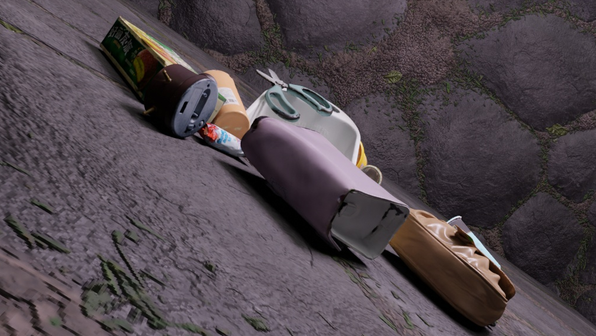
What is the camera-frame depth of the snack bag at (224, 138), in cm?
76.1
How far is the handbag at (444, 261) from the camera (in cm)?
81.6
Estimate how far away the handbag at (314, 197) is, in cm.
69.6
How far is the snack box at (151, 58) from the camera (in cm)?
83.1
